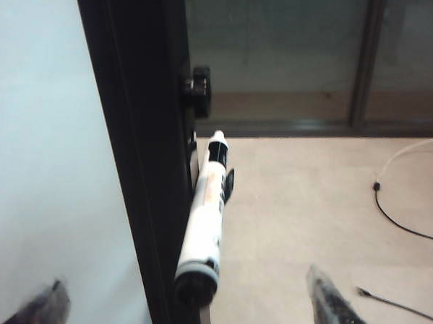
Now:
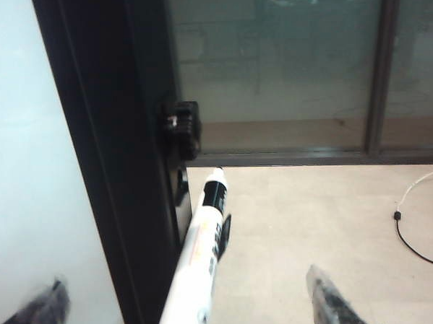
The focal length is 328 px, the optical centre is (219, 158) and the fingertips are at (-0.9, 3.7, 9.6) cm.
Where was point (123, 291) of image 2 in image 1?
[140, 238]
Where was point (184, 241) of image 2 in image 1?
[194, 188]
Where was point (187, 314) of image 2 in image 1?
[205, 239]
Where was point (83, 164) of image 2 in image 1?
[110, 123]
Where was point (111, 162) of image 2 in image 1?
[139, 119]
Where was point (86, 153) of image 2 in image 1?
[114, 111]
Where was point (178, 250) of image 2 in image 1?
[190, 195]
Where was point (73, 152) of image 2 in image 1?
[101, 113]
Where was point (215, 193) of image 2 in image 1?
[218, 152]
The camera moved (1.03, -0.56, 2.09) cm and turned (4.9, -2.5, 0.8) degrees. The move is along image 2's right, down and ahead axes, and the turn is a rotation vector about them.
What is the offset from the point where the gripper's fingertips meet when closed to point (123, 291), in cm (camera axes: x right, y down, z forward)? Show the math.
In image 1: (140, 238)
Lens distortion: small
With the camera's turn undone = (140, 238) rotated by (-4.9, 2.5, -0.8) degrees = (155, 269)
Parallax in x = 155 - 123 = 32 px
Pixels from centre = 155 - 219 = -64 px
Depth = (focal length · move right - pixels from centre · move ahead) / parallax = (328 · 1.03 - (-64) · 2.09) / 32 = (337.84 - (-133.76)) / 32 = 471.6 / 32 = 14.7 cm
Right of the camera = (x - centre x) · depth / focal length = (123 - 219) · 14.7 / 328 = -4.3 cm
Down from the camera = (y - centre y) · depth / focal length = (291 - 158) · 14.7 / 328 = 6.0 cm
From the fingertips = (right, down, depth) - fingertips = (-4.3, 6.0, 14.7) - (-0.9, 3.7, 9.6) = (-3.4, 2.3, 5.1) cm
Between the fingers? no
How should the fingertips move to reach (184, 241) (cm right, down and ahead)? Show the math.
In image 1: (194, 188)
Lens distortion: small
With the camera's turn undone = (194, 188) rotated by (-4.9, 2.5, -0.8) degrees = (209, 217)
Parallax in x = 209 - 184 = 25 px
Pixels from centre = 209 - 219 = -10 px
Depth = (focal length · move right - pixels from centre · move ahead) / parallax = (328 · 1.03 - (-10) · 2.09) / 25 = (337.84 - (-20.9)) / 25 = 358.74 / 25 = 14.3 cm
Right of the camera = (x - centre x) · depth / focal length = (184 - 219) · 14.3 / 328 = -1.5 cm
Down from the camera = (y - centre y) · depth / focal length = (241 - 158) · 14.3 / 328 = 3.6 cm
From the fingertips = (right, down, depth) - fingertips = (-1.5, 3.6, 14.3) - (-0.9, 3.7, 9.6) = (-0.6, -0.1, 4.7) cm
Between the fingers? no
